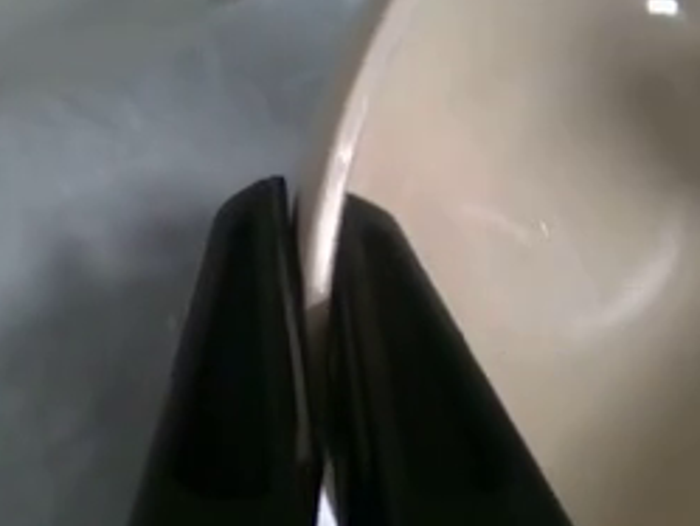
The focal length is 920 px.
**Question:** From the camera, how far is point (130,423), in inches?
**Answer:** around 25.4 in

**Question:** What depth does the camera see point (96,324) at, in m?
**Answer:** around 0.634 m

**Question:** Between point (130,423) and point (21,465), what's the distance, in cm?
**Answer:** around 8.2 cm

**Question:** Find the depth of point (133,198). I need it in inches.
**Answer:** around 25.0 in

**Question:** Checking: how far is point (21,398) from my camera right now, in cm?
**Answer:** around 62.2 cm

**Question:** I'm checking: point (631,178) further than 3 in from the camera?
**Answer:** yep

